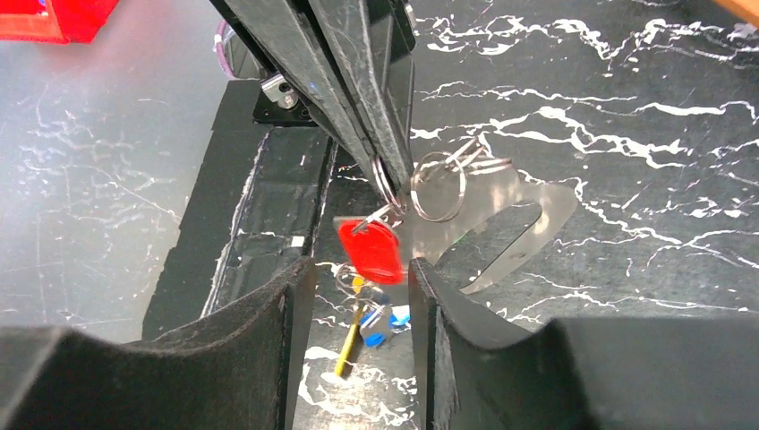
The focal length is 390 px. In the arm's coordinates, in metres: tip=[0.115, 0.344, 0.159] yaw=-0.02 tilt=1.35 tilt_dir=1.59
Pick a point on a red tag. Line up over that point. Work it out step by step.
Red tag: pixel (370, 245)
Going straight down, the gripper lands at: (361, 267)
Error right in the picture: about 0.004 m
Error up in the picture: about 0.005 m
Picture right, in the arm's axes = (cos(yaw), sin(yaw)) = (cos(-0.02), sin(-0.02)) = (1.000, -0.020)
Picture up, in the arm's axes = (-sin(yaw), cos(yaw)) = (0.020, 1.000)
Move = error right * picture right + error up * picture up = 0.004 * (1.000, -0.020) + 0.005 * (0.020, 1.000) = (0.004, 0.005) m
Goal = tip + move = (0.115, 0.344) + (0.004, 0.005) = (0.119, 0.349) m
Distance to move = sqrt(0.004^2 + 0.005^2) = 0.006 m
Already lined up (within 0.02 m)? 0.006 < 0.02, so yes
